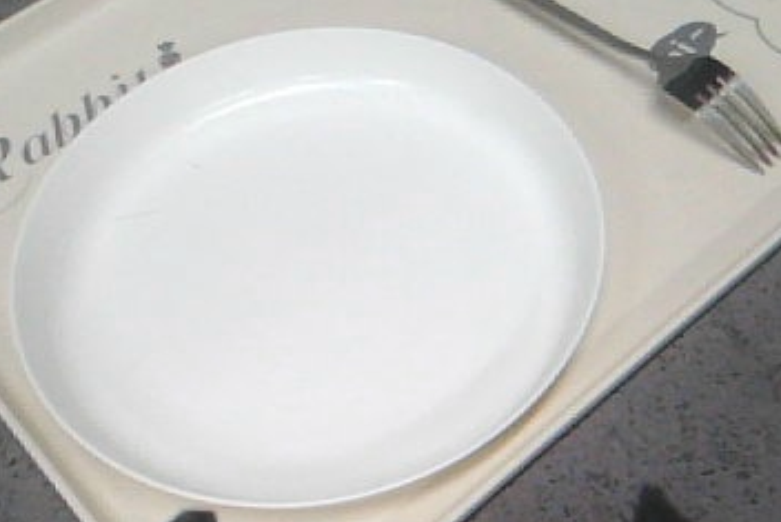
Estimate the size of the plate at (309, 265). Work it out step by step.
True size: about 18.3 cm
Opposite edges: (14, 267), (600, 267)
Apparent size = 600 - 14 = 586 px
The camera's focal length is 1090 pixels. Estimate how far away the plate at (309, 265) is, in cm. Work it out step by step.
Distance = focal length * true size / apparent size = 1090 * 18.3 / 586 = 34.0 cm
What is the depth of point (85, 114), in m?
0.399
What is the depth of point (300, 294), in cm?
34.7
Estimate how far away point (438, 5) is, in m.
0.420
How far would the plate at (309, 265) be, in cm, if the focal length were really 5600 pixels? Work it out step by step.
Distance = focal length * true size / apparent size = 5600 * 18.3 / 586 = 174.9 cm
